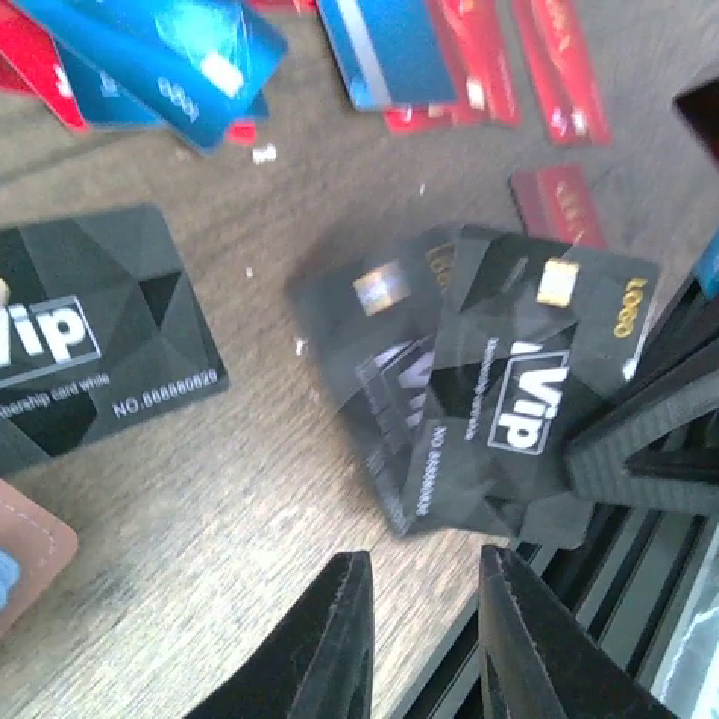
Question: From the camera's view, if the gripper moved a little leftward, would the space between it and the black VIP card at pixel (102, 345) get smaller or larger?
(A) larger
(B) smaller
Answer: (B)

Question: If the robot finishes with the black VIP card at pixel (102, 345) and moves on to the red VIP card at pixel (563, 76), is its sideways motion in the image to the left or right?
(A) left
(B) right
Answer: (B)

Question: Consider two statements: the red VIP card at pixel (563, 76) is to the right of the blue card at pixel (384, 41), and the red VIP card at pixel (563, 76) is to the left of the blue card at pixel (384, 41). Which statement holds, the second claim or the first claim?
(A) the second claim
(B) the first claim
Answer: (B)

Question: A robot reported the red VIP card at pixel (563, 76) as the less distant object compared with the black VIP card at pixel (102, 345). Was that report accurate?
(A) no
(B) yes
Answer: (A)

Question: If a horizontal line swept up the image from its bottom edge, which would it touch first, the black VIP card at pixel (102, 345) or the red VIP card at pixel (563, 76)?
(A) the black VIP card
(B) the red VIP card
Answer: (A)

